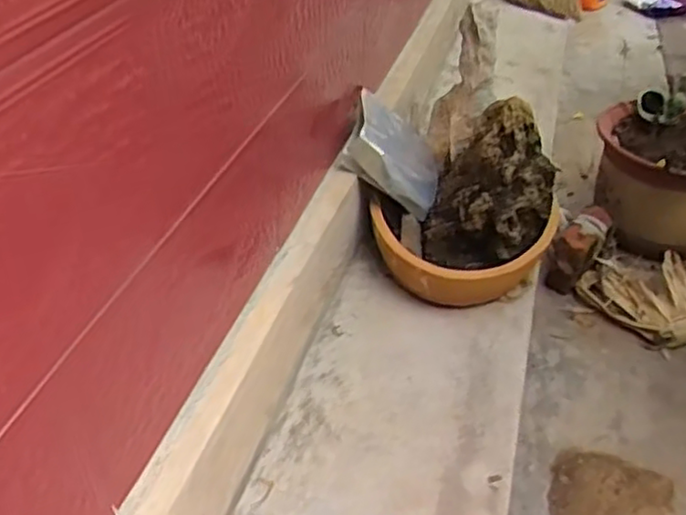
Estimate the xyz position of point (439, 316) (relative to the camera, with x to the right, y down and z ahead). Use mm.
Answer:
(141, 86, 1032)

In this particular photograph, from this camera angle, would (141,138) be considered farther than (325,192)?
No

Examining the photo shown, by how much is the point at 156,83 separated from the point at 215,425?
1.125 ft

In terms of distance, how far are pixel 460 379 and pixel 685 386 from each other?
0.419 m

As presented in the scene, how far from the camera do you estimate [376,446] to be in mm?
867

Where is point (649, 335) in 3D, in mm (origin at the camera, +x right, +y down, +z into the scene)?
(513, 131, 1178)

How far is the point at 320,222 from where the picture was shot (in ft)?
3.181

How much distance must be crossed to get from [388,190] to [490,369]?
1.016 feet

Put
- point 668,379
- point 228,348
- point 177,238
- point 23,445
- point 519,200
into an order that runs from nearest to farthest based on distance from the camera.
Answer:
point 23,445 → point 177,238 → point 228,348 → point 519,200 → point 668,379

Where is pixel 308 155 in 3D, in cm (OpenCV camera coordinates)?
(-4.6, -13.8, 95.1)

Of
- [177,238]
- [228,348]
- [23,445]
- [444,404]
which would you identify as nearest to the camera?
[23,445]

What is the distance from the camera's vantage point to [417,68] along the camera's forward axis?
4.771ft

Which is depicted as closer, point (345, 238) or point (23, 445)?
point (23, 445)

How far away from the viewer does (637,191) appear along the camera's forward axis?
1.270 meters

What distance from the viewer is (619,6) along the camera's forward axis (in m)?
2.400

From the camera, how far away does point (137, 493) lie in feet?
2.046

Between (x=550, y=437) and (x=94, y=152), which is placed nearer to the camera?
(x=94, y=152)

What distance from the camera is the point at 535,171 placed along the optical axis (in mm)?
1028

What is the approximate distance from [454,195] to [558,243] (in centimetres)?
29.4

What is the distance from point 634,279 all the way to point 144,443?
95.9cm

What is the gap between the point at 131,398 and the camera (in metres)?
0.583

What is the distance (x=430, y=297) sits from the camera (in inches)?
40.34

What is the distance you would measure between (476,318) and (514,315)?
67 mm
